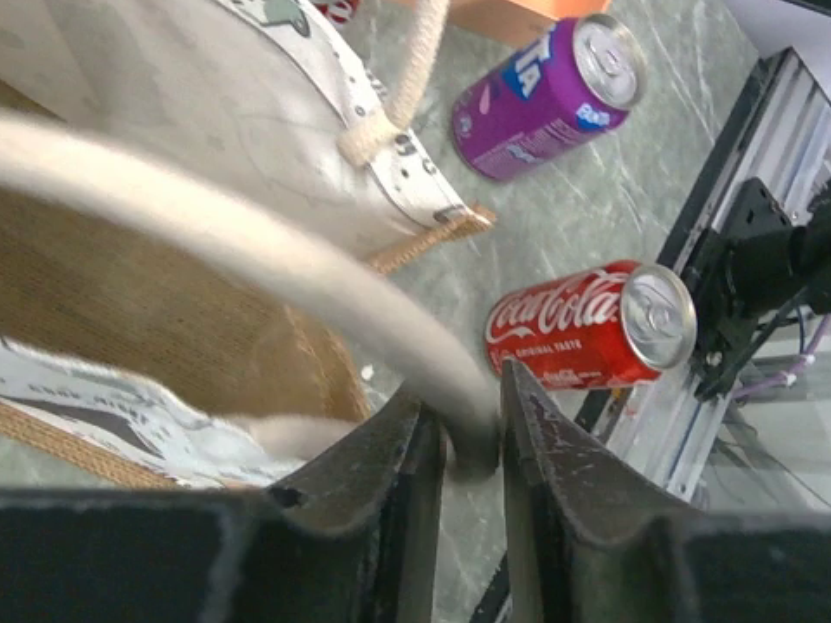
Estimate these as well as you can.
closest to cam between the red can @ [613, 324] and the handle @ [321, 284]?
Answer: handle
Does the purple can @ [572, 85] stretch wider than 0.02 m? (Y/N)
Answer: Y.
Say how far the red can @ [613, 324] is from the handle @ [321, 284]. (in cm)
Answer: 24.1
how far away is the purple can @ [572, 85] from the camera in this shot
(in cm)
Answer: 34.5
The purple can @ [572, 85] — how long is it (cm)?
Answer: 11.9
